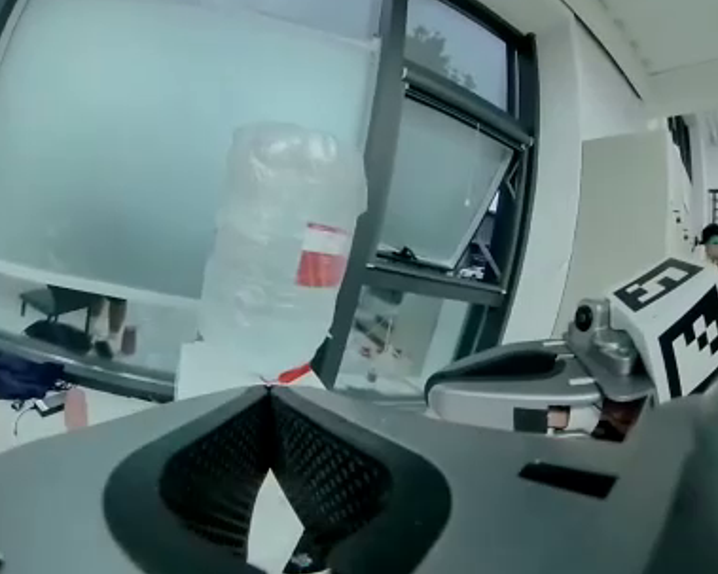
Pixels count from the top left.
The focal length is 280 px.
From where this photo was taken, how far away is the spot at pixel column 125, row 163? Approximately 68.2 centimeters.
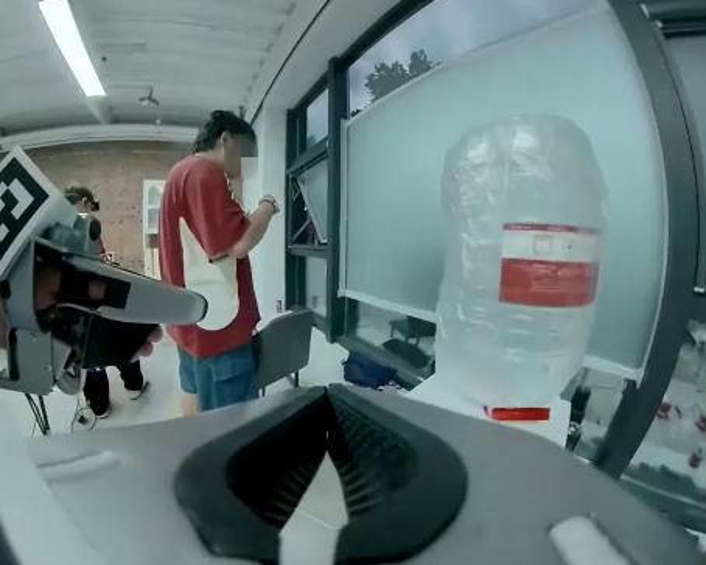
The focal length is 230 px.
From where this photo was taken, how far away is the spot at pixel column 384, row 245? Approximately 118.2 centimeters.
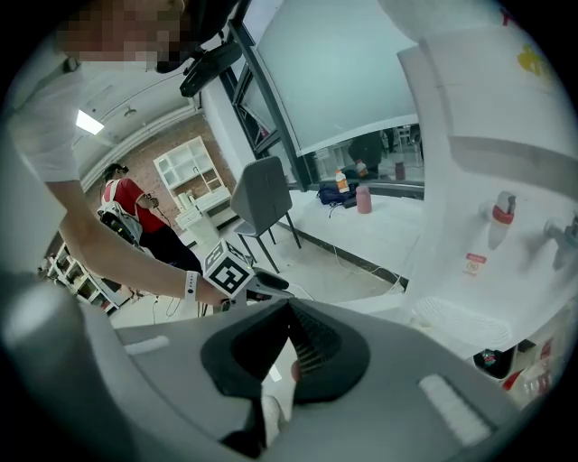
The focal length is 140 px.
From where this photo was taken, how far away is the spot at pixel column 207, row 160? Approximately 176.0 centimeters.
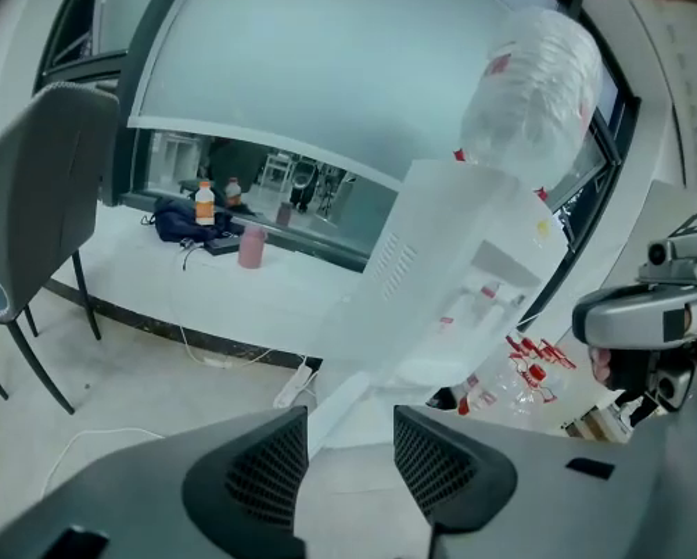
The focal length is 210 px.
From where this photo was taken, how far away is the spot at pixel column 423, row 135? Approximately 68.4 centimeters.
